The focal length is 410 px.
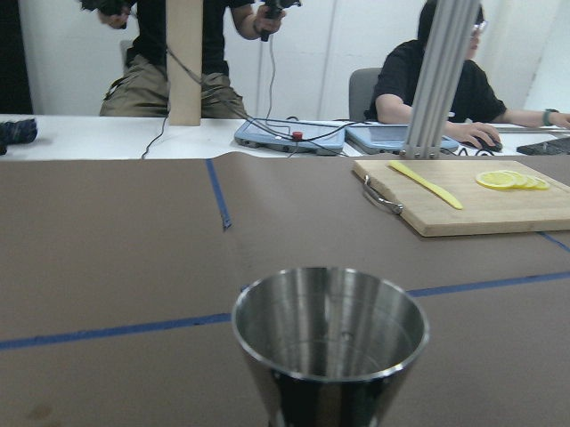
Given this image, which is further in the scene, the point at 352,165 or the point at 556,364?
the point at 352,165

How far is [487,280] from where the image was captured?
43.4cm

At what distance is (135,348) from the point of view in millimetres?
354

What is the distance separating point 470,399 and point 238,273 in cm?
25.4

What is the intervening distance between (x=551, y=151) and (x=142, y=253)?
33.86 inches

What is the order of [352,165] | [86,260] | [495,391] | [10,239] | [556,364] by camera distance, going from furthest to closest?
[352,165]
[10,239]
[86,260]
[556,364]
[495,391]

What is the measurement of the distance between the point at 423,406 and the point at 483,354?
8.0cm

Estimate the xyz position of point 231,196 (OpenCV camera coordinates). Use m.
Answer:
(-0.086, -0.031, 0.655)

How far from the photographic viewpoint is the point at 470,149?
37.58 inches

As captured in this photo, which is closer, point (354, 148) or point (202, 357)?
point (202, 357)

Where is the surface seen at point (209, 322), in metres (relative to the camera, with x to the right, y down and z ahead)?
(-0.070, 0.099, 0.383)

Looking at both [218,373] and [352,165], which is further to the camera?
[352,165]

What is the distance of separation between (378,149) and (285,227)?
420mm

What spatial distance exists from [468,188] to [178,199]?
0.441m

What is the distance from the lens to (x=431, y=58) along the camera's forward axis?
697mm

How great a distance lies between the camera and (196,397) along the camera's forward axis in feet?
1.002

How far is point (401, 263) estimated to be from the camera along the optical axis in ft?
1.535

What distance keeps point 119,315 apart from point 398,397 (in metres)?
0.260

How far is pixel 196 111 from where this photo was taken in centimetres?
109.9

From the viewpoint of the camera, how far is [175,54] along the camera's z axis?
3.348 ft

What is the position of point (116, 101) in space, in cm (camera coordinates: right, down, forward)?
(-48.0, -32.4, 117.5)

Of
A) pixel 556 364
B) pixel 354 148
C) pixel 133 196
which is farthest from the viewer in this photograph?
pixel 354 148

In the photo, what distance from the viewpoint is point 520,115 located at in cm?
132.7
